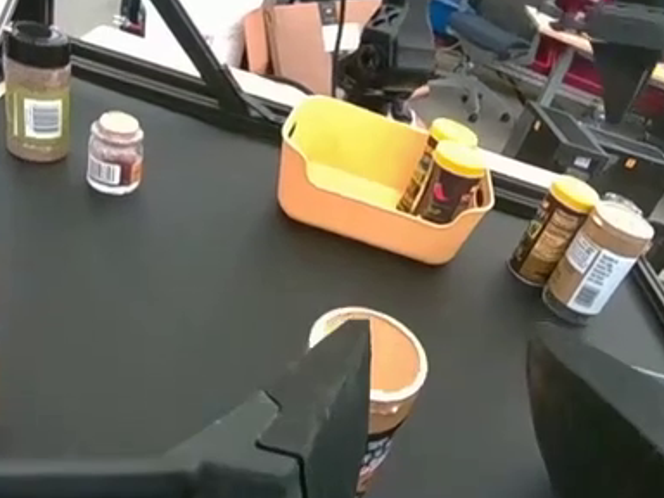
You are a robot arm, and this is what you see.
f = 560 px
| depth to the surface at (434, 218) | 52cm |
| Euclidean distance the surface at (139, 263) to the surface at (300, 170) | 15cm |
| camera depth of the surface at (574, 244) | 51cm |
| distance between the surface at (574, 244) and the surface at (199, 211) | 35cm |
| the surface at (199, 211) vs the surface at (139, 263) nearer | the surface at (139, 263) |
